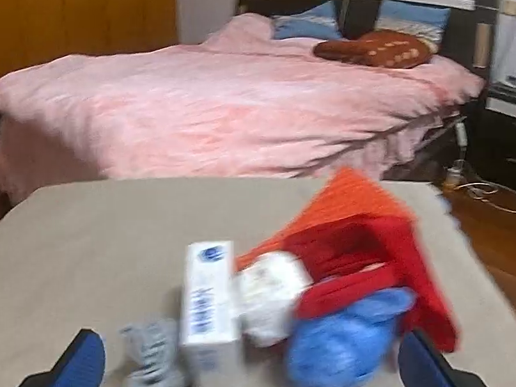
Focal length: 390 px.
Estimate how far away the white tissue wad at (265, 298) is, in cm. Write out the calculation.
True size ≈ 6.2 cm
Edge pixels: (249, 338), (286, 252)
Apparent size = sqrt((286 - 249)^2 + (338 - 252)^2) = 94 px
Distance from the camera = focal length * true size / apparent size = 390 * 6.2 / 94 = 25.7 cm
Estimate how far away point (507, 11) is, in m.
1.592
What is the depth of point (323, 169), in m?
0.898
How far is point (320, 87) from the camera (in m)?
1.036
